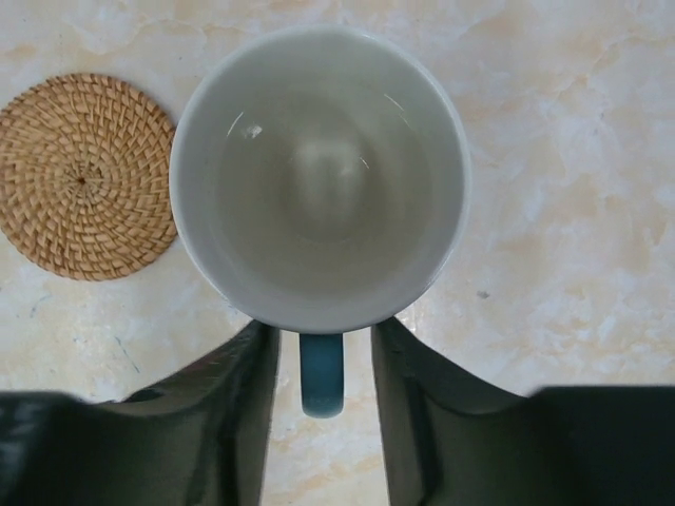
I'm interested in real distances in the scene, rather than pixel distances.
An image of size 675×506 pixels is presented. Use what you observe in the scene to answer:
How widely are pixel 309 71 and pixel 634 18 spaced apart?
203 mm

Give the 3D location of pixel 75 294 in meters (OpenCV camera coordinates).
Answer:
(-0.144, 0.021, 0.226)

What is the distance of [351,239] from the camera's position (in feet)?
0.488

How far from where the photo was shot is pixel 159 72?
21.2cm

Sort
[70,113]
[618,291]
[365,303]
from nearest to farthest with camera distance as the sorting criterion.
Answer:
1. [365,303]
2. [70,113]
3. [618,291]

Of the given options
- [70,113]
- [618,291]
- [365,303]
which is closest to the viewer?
[365,303]

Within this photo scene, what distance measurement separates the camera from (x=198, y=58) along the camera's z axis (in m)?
0.212

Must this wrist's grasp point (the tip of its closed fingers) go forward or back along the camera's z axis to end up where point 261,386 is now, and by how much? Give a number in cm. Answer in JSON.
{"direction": "back", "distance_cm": 5.1}

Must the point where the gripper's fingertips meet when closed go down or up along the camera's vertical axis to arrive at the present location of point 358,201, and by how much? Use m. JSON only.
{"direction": "up", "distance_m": 0.040}

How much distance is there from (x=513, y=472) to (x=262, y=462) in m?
0.073

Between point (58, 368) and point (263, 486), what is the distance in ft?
0.628

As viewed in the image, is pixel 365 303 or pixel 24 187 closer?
pixel 365 303

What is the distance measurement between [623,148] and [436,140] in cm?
16.7

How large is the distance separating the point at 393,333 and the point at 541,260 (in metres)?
0.153

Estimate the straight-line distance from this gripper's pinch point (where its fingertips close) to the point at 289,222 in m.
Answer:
0.035

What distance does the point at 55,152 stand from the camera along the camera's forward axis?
213 mm

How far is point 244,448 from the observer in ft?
0.259

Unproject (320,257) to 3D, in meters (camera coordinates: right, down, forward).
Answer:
(-0.006, 0.000, 0.144)

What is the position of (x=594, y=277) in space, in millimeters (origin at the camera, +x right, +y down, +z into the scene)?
(144, 12, 230)

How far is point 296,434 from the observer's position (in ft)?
0.780

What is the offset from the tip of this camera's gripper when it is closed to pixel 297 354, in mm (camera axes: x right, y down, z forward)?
(-18, 35, 83)

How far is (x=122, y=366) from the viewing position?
231 mm

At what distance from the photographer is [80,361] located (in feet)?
0.755

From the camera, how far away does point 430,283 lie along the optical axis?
111 millimetres

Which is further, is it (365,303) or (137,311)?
(137,311)

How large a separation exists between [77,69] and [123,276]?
0.362 feet

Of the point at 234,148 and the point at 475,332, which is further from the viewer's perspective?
the point at 475,332
